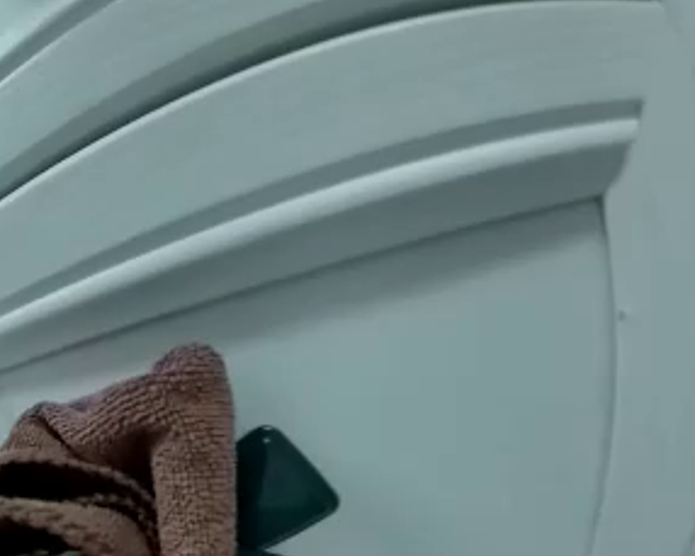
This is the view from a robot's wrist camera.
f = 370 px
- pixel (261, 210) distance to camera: 8 cm.
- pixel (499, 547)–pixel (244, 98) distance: 15 cm.
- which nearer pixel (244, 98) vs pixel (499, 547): Pixel (244, 98).
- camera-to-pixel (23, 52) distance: 7 cm.
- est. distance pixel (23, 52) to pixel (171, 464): 12 cm.
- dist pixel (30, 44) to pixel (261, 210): 9 cm.
